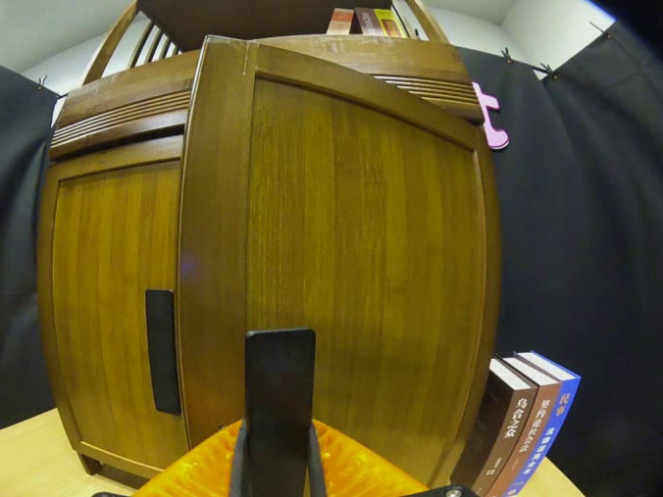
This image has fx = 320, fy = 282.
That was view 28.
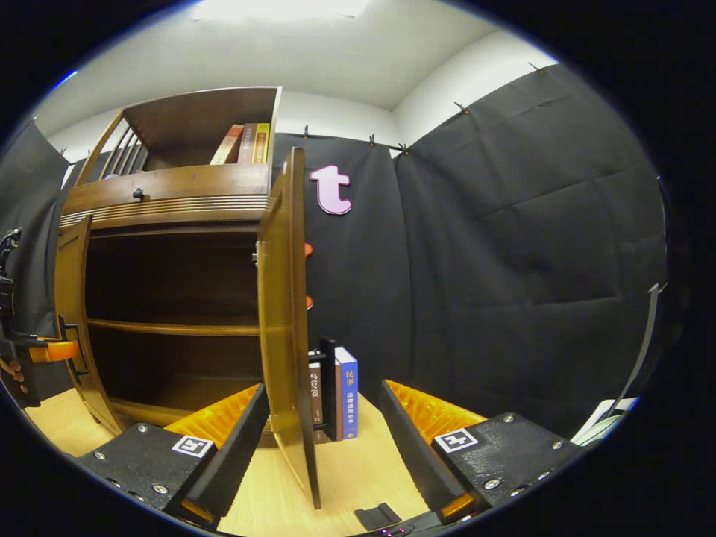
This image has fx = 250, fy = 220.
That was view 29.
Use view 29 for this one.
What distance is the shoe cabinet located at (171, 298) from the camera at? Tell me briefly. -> Roughly 25.4 inches from the viewpoint.
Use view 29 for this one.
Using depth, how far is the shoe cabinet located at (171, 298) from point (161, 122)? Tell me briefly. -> roughly 31.3 inches
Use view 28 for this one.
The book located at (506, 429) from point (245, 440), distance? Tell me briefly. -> Best guess: 16.4 inches.
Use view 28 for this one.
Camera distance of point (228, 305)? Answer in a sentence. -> It's roughly 6.2 inches from the lens.
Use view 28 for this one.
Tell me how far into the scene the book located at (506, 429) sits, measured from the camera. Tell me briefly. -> Estimated at 12.9 inches.
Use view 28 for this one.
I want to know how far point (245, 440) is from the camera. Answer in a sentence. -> It's about 4.2 inches away.
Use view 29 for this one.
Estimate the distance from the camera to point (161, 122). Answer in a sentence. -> Its depth is about 19.8 inches.
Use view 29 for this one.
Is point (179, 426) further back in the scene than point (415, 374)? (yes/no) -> No
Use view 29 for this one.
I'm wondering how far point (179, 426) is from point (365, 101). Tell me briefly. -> Roughly 119.3 inches.
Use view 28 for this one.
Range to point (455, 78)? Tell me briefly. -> About 12.0 inches.
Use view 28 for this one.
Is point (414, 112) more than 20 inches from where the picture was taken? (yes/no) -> No
